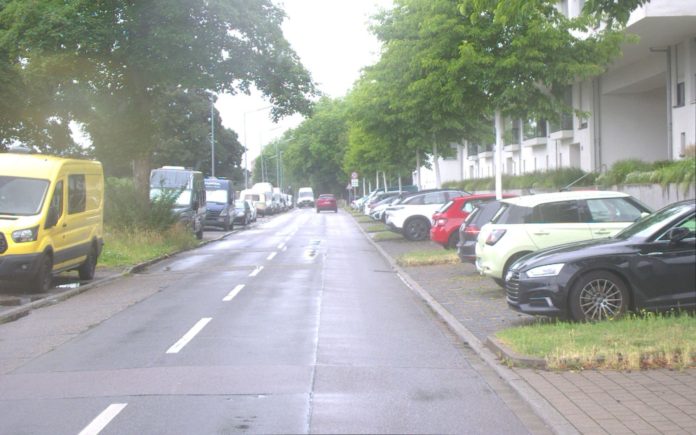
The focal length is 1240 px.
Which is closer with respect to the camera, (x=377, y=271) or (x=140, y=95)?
(x=377, y=271)

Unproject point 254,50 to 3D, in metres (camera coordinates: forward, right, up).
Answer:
(39.97, -2.93, 5.18)

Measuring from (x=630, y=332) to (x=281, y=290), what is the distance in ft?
30.5

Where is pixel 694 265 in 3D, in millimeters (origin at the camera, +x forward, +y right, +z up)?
(13636, 3829, -577)

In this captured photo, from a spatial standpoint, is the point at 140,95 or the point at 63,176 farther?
the point at 140,95

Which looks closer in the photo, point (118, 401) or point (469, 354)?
point (118, 401)

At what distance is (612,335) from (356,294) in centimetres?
818

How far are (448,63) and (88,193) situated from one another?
893cm

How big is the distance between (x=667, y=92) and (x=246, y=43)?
78.6 feet

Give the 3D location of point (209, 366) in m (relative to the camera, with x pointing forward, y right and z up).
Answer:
(11.40, -1.25, -1.40)

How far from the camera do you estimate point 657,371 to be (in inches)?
413

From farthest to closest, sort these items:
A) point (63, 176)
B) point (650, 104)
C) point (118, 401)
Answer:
point (650, 104) → point (63, 176) → point (118, 401)

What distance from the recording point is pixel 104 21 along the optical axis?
3500 centimetres

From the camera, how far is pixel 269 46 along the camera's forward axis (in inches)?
1496

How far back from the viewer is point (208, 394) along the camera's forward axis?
9.74 meters

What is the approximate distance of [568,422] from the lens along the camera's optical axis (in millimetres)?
8634

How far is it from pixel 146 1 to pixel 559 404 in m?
28.3

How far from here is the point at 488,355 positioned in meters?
12.4

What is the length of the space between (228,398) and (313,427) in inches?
51.6

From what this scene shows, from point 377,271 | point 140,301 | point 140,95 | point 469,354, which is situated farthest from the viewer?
point 140,95

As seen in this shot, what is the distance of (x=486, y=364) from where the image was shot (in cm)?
1197

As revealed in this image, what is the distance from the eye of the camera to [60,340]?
14.3 m

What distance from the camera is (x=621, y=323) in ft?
43.5
